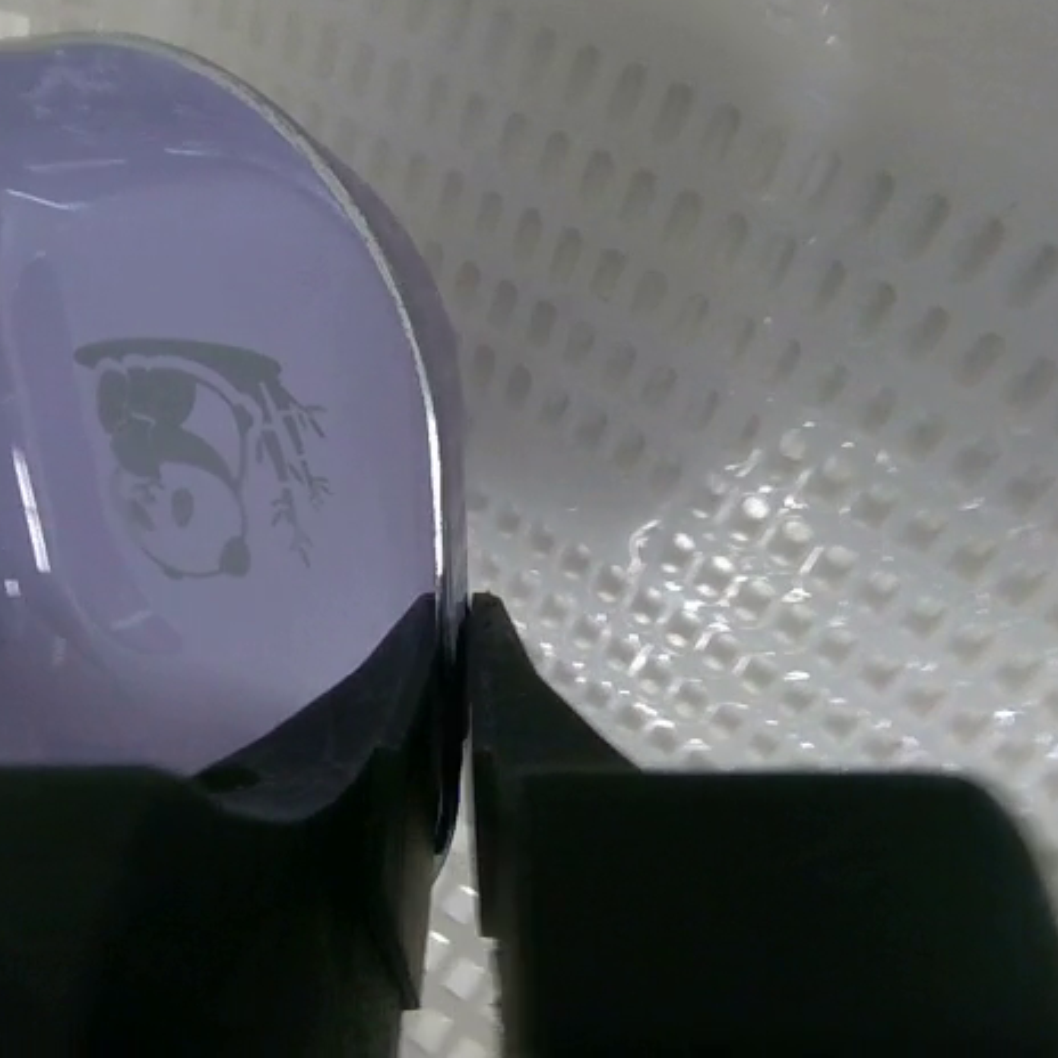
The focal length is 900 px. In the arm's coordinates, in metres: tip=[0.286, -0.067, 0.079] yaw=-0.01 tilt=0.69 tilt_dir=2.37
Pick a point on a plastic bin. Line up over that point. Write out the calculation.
Plastic bin: pixel (817, 254)
Going straight down, the gripper lands at: (617, 493)
Gap right in the image ≈ 0.035 m
Gap up in the image ≈ 0.054 m
Image right, in the arm's axes = (cos(yaw), sin(yaw)) = (cos(-0.01), sin(-0.01)) = (1.000, -0.010)
Image up, in the arm's axes = (-sin(yaw), cos(yaw)) = (0.010, 1.000)
Move = gap right · image right + gap up · image up = 0.035 · (1.000, -0.010) + 0.054 · (0.010, 1.000) = (0.036, 0.054) m
Goal = tip + move = (0.286, -0.067) + (0.036, 0.054) = (0.322, -0.013) m
Length of the move = √(0.036² + 0.054²) = 0.065 m
Lined up before moving (within 0.02 m)? 0.065 ≥ 0.02, so no
